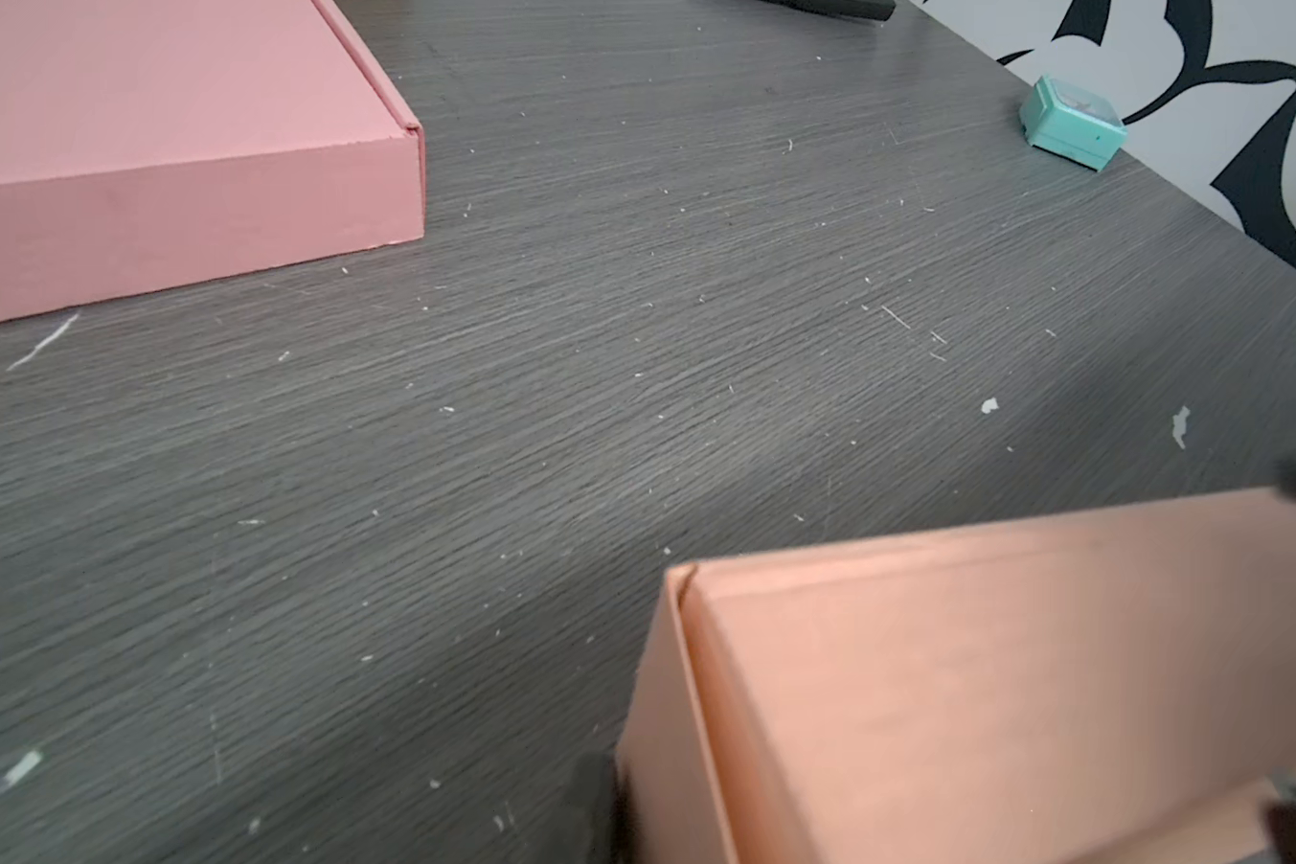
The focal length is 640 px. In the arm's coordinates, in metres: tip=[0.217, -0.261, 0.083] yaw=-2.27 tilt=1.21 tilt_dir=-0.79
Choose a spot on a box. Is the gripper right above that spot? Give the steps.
Box: pixel (17, 150)
Spot straight below the gripper: (677, 798)
Offset right in the image ≈ -0.176 m
Offset up in the image ≈ 0.143 m
Image right, in the arm's axes = (cos(yaw), sin(yaw)) = (cos(-2.27), sin(-2.27)) = (-0.644, -0.765)
Image up, in the arm's axes = (-sin(yaw), cos(yaw)) = (0.765, -0.644)
Move = offset right × image right + offset up × image up = -0.176 × (-0.644, -0.765) + 0.143 × (0.765, -0.644) = (0.223, 0.043) m
Goal = tip + move = (0.217, -0.261) + (0.223, 0.043) = (0.440, -0.218) m
Distance to move = √(0.223² + 0.043²) = 0.227 m
Lined up (within 0.02 m)? 0.227 ≥ 0.02, so no
